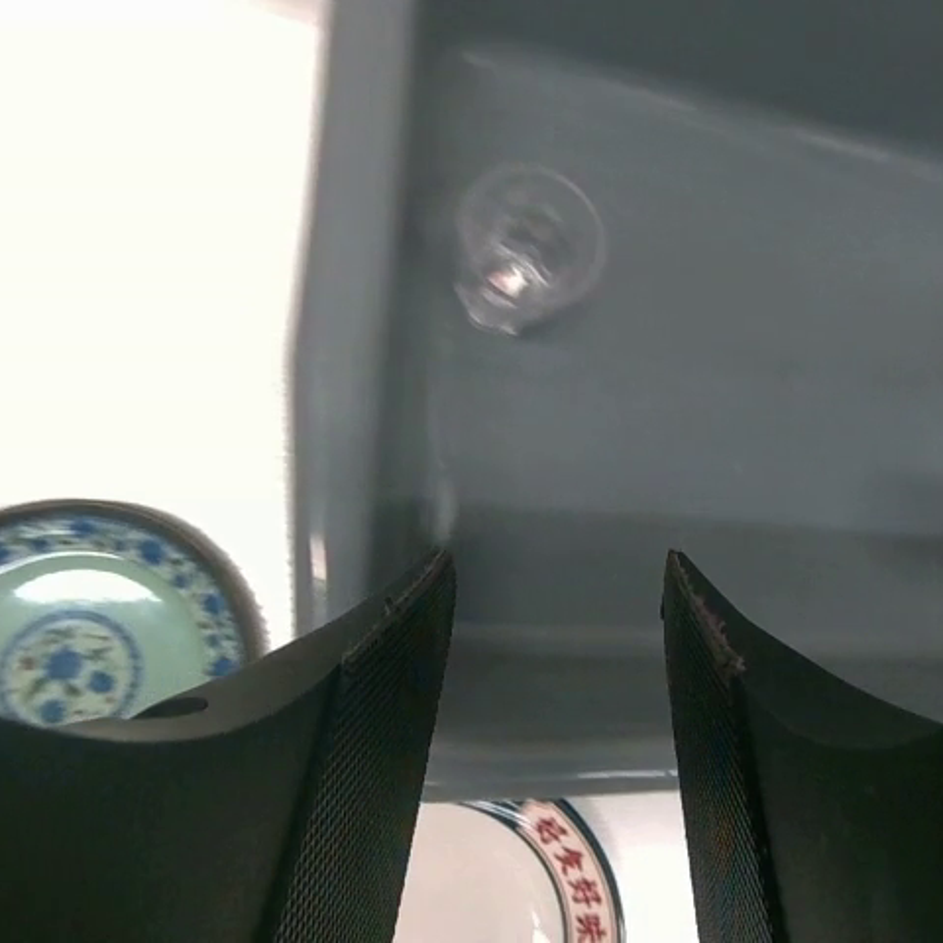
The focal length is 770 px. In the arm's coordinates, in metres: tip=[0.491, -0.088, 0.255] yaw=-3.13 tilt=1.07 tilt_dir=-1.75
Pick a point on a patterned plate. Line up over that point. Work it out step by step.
Patterned plate: pixel (99, 610)
Where the gripper would land: (416, 586)
Error right in the picture ≈ -0.134 m
Error up in the picture ≈ -0.012 m
Picture right, in the arm's axes = (cos(yaw), sin(yaw)) = (cos(-3.13), sin(-3.13)) = (-1.000, -0.012)
Picture up, in the arm's axes = (-sin(yaw), cos(yaw)) = (0.012, -1.000)
Move = error right × picture right + error up × picture up = -0.134 × (-1.000, -0.012) + (-0.012) × (0.012, -1.000) = (0.134, 0.014) m
Target = tip + move = (0.491, -0.088) + (0.134, 0.014) = (0.625, -0.074) m
Length of the move = √(0.134² + 0.014²) = 0.135 m
Lined up before moving (within 0.02 m)? 0.135 ≥ 0.02, so no
